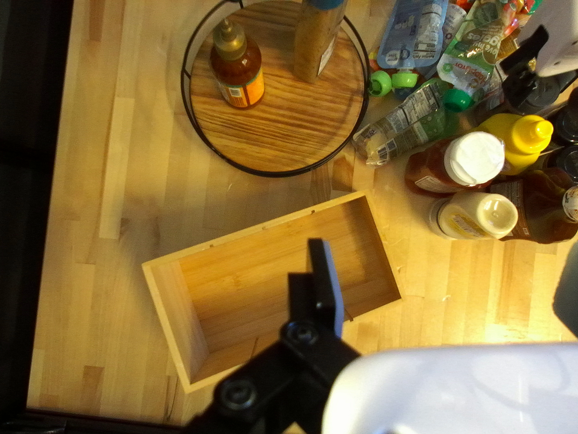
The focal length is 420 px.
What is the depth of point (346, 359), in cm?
9.5
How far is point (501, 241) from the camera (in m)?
0.567
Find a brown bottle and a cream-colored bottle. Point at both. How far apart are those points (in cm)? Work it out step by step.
Brown bottle: at (235, 53), depth ≈ 41.1 cm
Cream-colored bottle: at (476, 216), depth ≈ 43.4 cm
Offset across the image ≈ 29.2 cm
Depth offset = 43.4 - 41.1 = 2.3 cm
Total distance = √(offset across the image² + depth offset²) = √(29.2² + 2.3²) = 29.3 cm
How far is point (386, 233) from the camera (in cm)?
57.0
